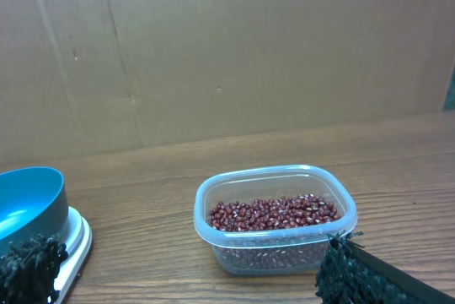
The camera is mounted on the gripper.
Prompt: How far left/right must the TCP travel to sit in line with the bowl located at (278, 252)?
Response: 8.0 cm to the right

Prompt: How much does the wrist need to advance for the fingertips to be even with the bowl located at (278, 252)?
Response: about 12.5 cm

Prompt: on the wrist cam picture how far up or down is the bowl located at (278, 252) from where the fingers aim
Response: 12.4 cm down

